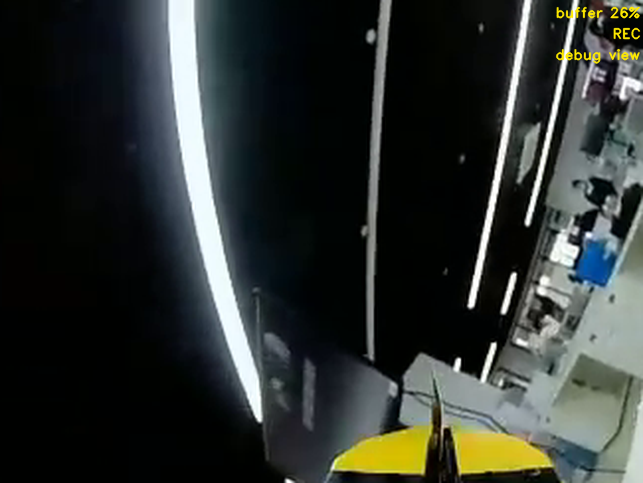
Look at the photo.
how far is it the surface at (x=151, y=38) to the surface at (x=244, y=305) Close to 1.81 m.
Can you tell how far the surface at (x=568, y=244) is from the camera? That's 4.62 m.
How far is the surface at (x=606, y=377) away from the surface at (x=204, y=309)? I get 3.47 m.
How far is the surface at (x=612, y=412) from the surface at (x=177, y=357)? Approximately 3.65 m.
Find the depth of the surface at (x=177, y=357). 2.52 m from the camera.
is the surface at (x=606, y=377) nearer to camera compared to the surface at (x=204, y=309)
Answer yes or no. no
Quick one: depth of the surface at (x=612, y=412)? About 2.92 m from the camera.
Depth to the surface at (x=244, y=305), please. Looks like 2.88 m.
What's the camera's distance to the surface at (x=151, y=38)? About 1.77 m from the camera.
